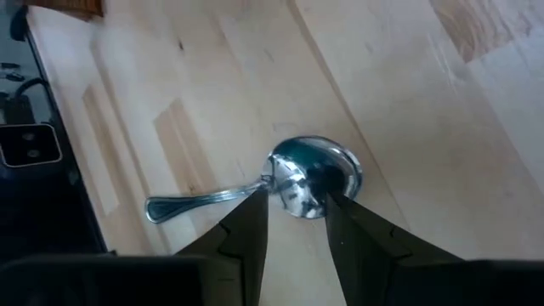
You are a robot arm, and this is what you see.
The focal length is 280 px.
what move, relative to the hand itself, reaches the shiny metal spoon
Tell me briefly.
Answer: About 0.8 centimeters to the right, 0.6 centimeters up and 1.8 centimeters forward.
